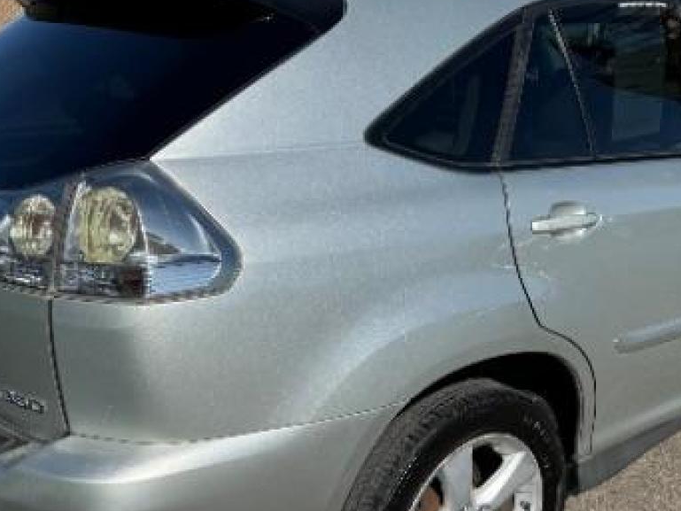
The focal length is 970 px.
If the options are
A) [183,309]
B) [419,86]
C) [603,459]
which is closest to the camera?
[183,309]

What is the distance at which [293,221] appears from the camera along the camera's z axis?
1.97 meters

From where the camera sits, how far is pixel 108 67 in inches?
88.9

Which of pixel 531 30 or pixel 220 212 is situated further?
pixel 531 30

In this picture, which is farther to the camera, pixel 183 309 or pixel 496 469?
pixel 496 469

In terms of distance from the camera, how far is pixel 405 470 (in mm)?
2151

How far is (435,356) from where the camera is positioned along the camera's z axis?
2138 mm

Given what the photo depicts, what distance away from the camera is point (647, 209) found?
259cm

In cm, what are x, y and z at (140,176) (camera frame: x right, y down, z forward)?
(-38, -15, 190)

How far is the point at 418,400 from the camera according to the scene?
2235mm

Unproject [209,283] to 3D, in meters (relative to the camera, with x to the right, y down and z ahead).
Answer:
(-0.25, 0.06, 1.87)

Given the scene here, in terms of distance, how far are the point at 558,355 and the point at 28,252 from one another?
130 cm

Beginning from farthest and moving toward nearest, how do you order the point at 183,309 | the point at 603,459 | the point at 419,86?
the point at 603,459 → the point at 419,86 → the point at 183,309

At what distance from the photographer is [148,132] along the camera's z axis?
78.0 inches

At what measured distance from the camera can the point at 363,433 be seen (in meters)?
2.07

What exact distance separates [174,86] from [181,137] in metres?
0.17

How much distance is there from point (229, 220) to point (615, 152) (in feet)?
4.07

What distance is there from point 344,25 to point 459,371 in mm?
844

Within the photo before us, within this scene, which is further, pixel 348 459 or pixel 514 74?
pixel 514 74

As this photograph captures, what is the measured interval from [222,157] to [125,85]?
354 millimetres

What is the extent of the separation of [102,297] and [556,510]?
4.64ft

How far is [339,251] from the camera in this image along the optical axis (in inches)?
78.9

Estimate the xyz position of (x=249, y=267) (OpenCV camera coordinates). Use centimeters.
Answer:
(-18, 3, 190)
